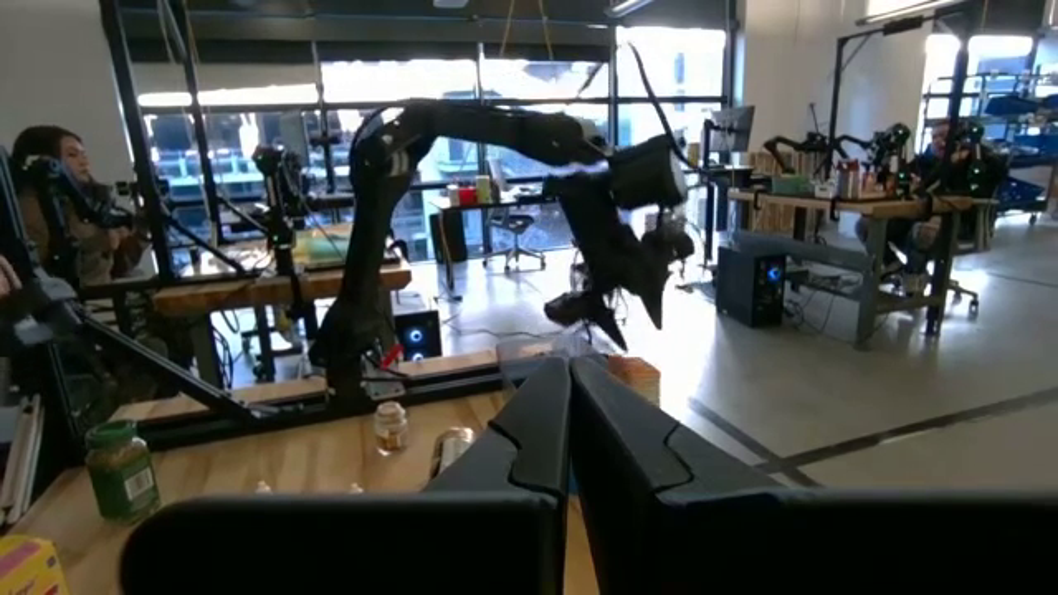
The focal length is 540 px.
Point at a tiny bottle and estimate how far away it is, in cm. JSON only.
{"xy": [390, 418], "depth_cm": 70.0}
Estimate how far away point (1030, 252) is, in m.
5.012
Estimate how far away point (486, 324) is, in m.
3.450
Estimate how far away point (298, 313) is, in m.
1.665
